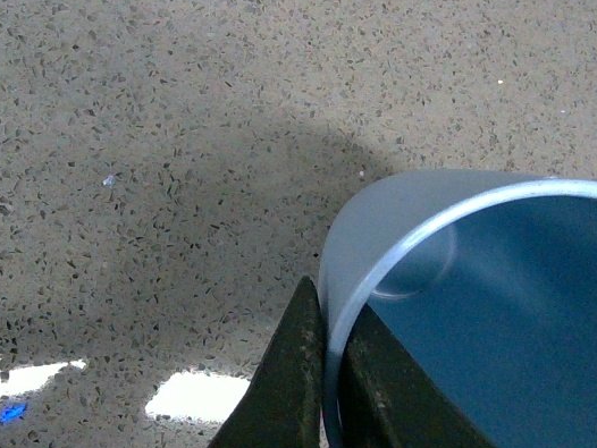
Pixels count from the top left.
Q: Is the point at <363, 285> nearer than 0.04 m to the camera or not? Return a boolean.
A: false
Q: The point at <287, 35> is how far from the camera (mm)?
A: around 184 mm
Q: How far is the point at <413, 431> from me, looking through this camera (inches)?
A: around 2.4 in
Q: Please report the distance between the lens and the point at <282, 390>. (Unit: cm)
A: around 6.8 cm
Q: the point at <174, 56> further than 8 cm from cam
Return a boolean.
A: true
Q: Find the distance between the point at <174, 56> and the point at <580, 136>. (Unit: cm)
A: around 21.4 cm
